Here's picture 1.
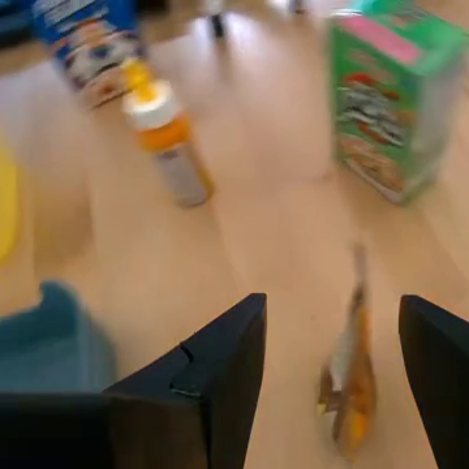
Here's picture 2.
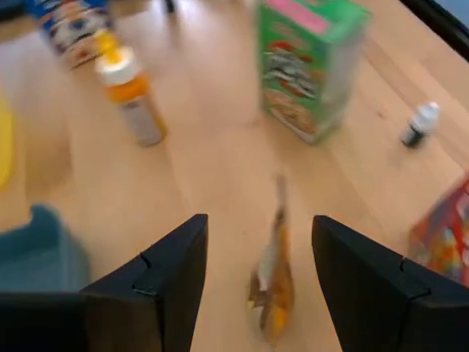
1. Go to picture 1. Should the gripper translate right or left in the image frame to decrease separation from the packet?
Left
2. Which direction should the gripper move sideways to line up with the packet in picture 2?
Left
